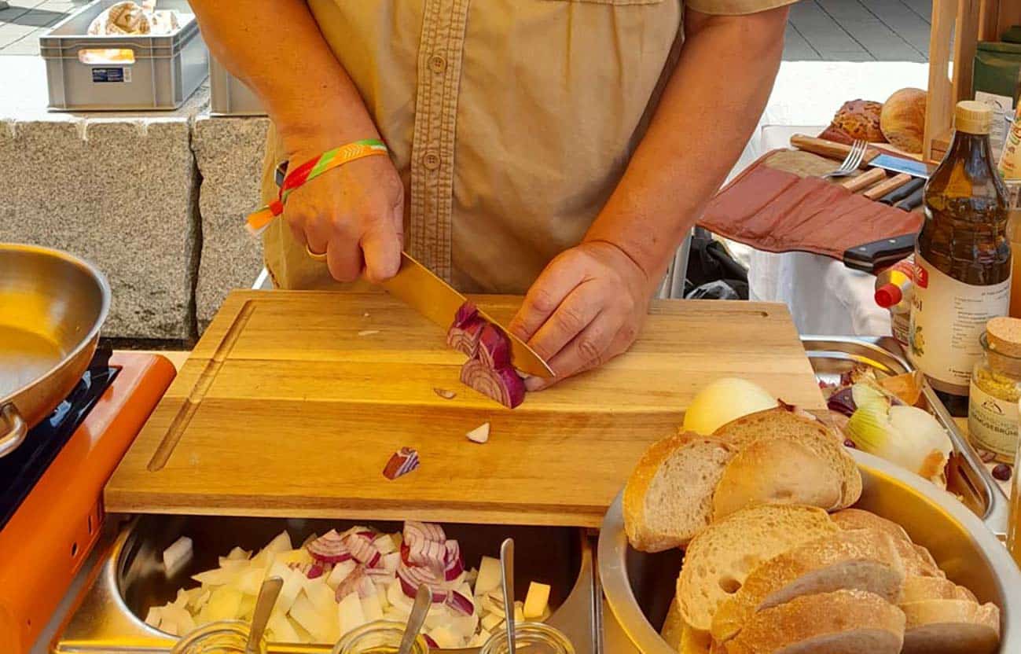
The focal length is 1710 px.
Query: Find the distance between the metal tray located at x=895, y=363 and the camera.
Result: 157.1 centimeters
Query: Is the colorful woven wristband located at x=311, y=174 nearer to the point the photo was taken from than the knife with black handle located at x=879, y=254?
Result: yes
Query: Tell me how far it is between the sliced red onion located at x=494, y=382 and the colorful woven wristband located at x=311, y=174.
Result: 24.8 centimeters
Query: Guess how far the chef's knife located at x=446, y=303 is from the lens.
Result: 149.2 centimeters
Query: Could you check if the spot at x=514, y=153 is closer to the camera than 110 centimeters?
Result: no
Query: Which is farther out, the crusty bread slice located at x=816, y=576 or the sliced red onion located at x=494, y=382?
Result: the sliced red onion
